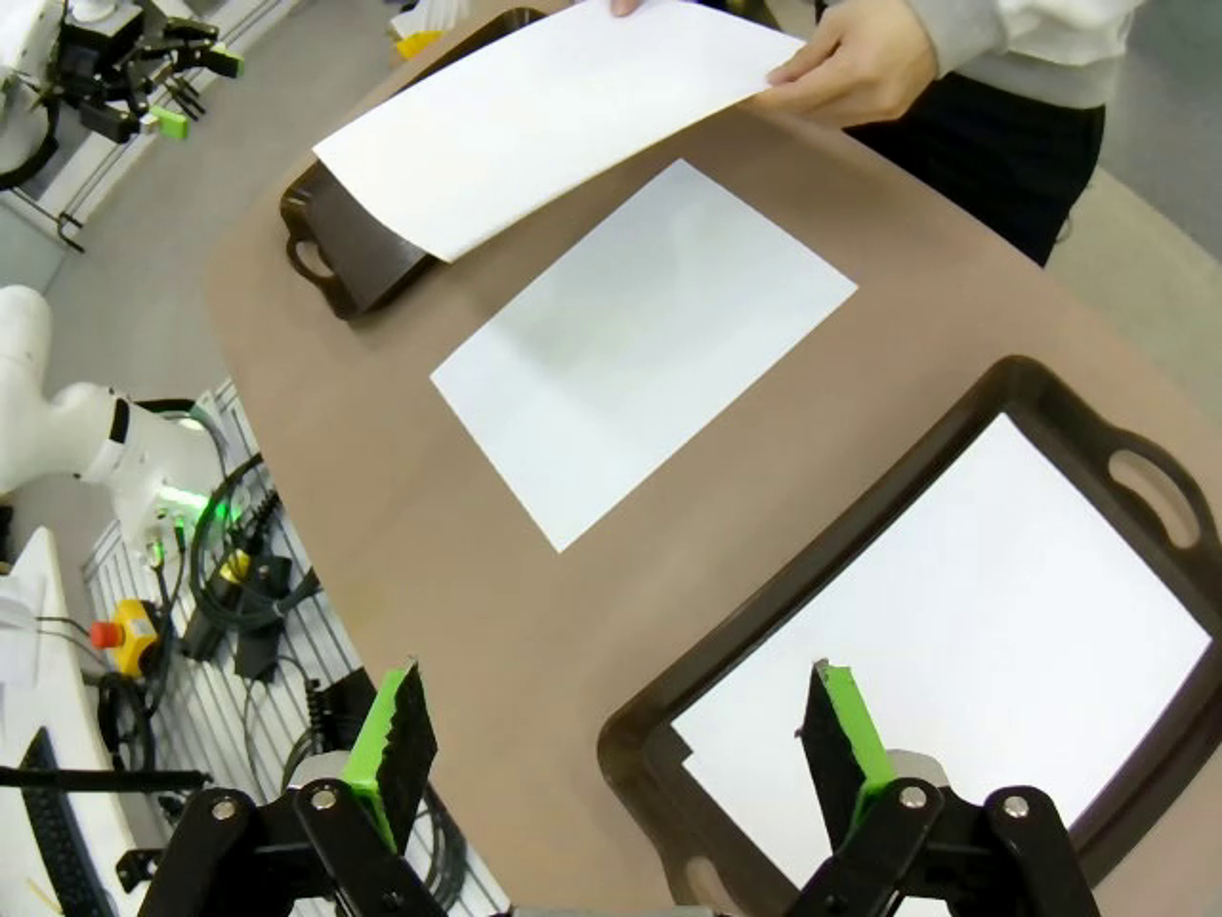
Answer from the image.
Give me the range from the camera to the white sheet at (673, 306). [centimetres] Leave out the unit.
52.5
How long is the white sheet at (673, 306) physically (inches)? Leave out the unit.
11.6
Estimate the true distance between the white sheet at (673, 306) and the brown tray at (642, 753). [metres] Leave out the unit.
0.328
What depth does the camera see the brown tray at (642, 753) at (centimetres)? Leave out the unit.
41.7
